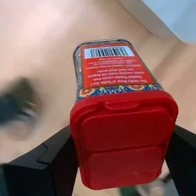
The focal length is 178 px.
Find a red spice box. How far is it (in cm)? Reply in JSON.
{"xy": [120, 109], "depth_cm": 7.0}
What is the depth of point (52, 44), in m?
0.250
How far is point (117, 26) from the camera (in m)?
0.257
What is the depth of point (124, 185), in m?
0.101
